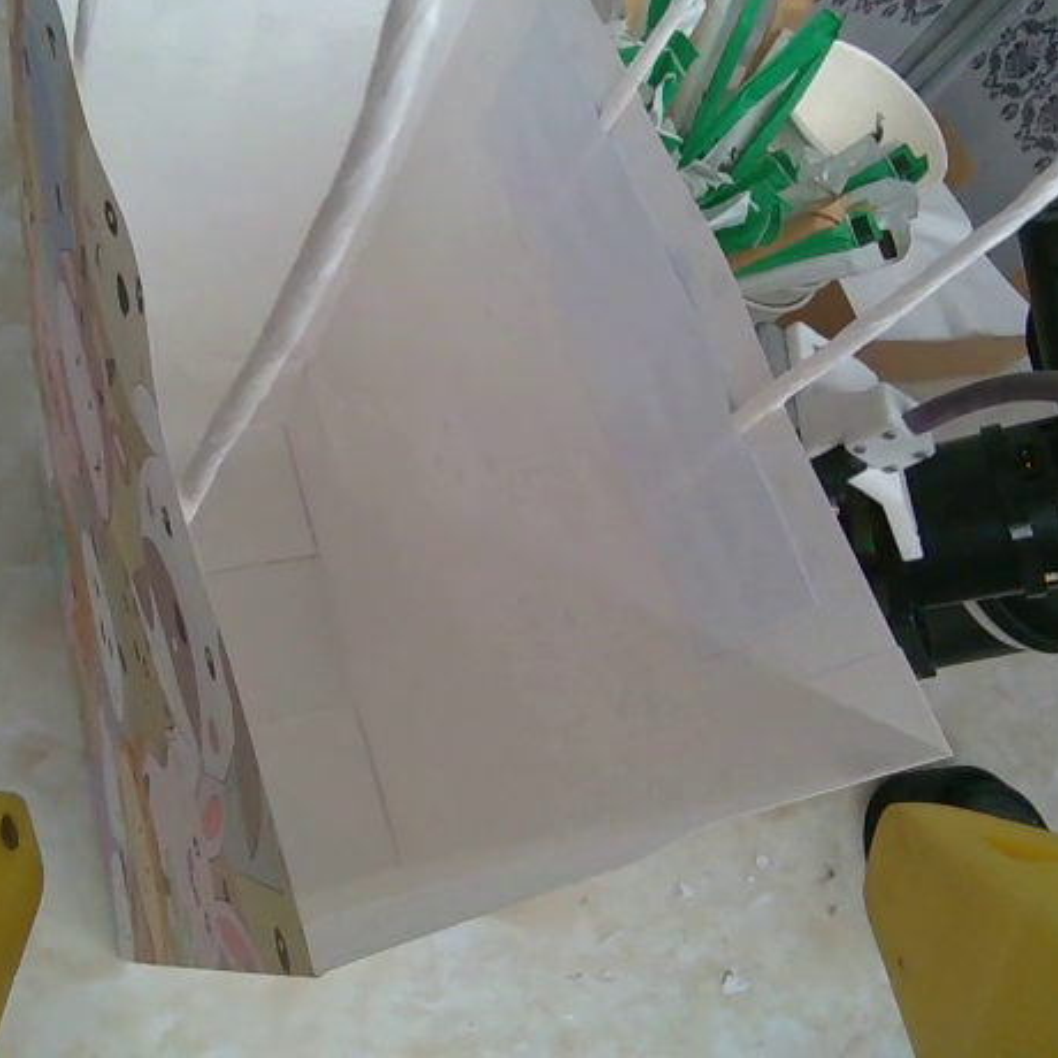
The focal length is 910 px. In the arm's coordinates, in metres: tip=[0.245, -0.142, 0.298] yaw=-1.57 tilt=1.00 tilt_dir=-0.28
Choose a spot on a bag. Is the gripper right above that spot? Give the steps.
Bag: pixel (550, 622)
Spot straight below the gripper: (147, 945)
Offset right in the picture ≈ 0.073 m
Offset up in the picture ≈ 0.074 m
Picture right, in the arm's axes = (cos(yaw), sin(yaw)) = (cos(-1.57), sin(-1.57)) = (0.001, -1.000)
Picture up, in the arm's axes = (-sin(yaw), cos(yaw)) = (1.000, 0.001)
Move = offset right · picture right + offset up · picture up = 0.073 · (0.001, -1.000) + 0.074 · (1.000, 0.001) = (0.074, -0.073) m
Target = tip + move = (0.245, -0.142) + (0.074, -0.073) = (0.319, -0.215) m
Distance to move = √(0.074² + (-0.073)²) = 0.104 m
Lined up (within 0.02 m)? 0.104 ≥ 0.02, so no
